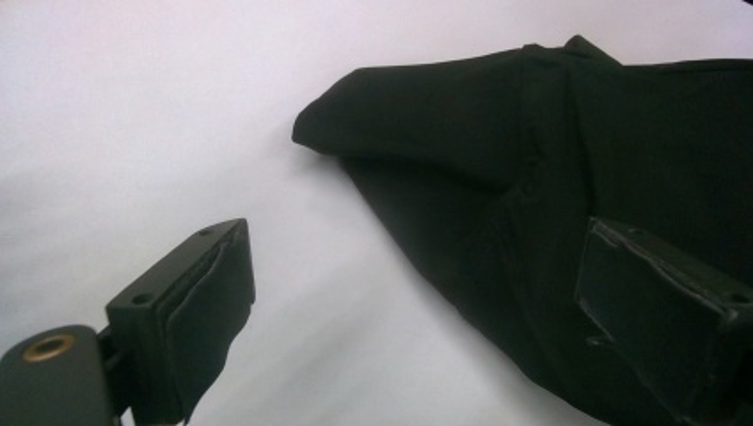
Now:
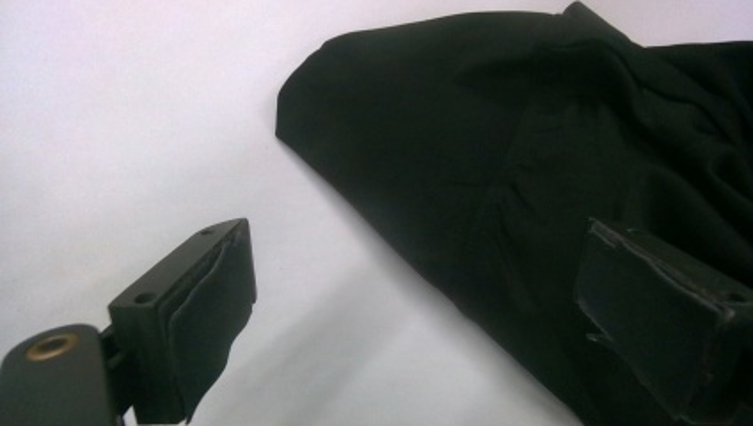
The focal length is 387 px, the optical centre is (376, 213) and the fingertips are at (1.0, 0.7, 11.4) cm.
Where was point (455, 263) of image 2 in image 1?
[459, 266]
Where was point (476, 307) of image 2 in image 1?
[476, 308]
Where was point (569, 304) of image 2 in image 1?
[570, 306]
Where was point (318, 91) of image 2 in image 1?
[342, 113]
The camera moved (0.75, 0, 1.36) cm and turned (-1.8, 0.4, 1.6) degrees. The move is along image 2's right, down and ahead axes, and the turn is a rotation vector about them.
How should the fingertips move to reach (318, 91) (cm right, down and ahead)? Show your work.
Match in image 1: (342, 113)
Lens distortion: small
Without the rotation = (342, 113) rotated by (1.8, -0.4, -1.6) degrees = (336, 101)
Parallax in x = 336 - 318 = 18 px
Pixels from centre = 336 - 376 = -40 px
Depth = (focal length * move right - pixels from centre * move ahead) / parallax = (387 * 0.75 - (-40) * 1.36) / 18 = (290.25 - (-54.4)) / 18 = 344.65 / 18 = 19.1 cm
Right of the camera = (x - centre x) * depth / focal length = (318 - 376) * 19.1 / 387 = -2.9 cm
Down from the camera = (y - centre y) * depth / focal length = (91 - 213) * 19.1 / 387 = -6.0 cm
From the fingertips = (right, down, depth) - fingertips = (-2.9, -6.0, 19.1) - (1.0, 0.7, 11.4) = (-3.9, -6.7, 7.7) cm
Would closing now pinch that exact spot? no
